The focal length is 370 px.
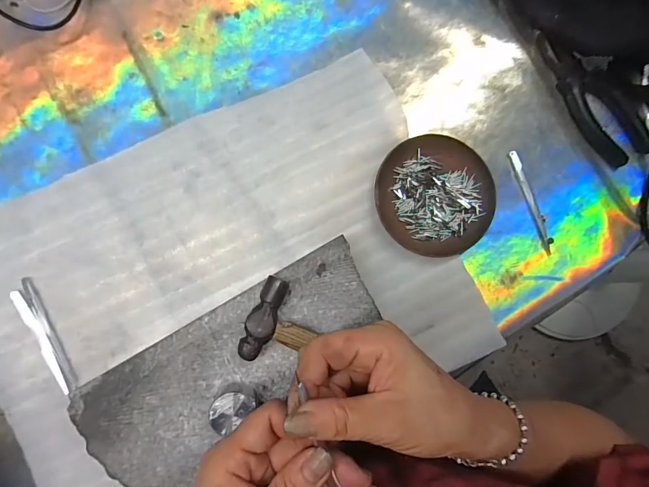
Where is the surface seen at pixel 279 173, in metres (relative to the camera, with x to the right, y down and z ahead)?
(-0.043, -0.067, 0.352)

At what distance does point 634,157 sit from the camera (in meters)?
0.400

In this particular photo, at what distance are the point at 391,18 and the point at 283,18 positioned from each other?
108mm

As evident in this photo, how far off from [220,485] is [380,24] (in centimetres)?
40.7

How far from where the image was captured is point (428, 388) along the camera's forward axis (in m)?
0.205

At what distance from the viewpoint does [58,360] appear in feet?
1.096

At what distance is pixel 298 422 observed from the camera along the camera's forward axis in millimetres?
192

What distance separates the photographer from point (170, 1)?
362mm

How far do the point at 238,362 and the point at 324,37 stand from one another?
31.7 cm

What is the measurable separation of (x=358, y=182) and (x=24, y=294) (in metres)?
0.321

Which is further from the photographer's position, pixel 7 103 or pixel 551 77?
pixel 551 77

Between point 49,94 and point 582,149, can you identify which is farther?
point 582,149

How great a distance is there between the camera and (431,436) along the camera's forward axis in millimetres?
200

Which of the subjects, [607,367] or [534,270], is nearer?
[534,270]

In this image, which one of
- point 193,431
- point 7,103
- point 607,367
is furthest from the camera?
point 607,367

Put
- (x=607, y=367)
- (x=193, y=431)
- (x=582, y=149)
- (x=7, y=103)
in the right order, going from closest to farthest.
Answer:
(x=193, y=431) → (x=7, y=103) → (x=582, y=149) → (x=607, y=367)

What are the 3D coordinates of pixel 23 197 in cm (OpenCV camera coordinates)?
(-27.8, -4.3, 34.1)

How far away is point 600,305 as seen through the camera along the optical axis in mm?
928

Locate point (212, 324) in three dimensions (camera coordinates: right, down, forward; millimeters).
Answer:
(-89, 64, 291)

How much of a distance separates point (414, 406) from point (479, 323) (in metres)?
0.189

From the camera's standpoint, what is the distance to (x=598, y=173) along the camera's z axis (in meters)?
0.390

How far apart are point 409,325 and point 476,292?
0.240 ft

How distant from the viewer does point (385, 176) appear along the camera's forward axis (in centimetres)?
35.4
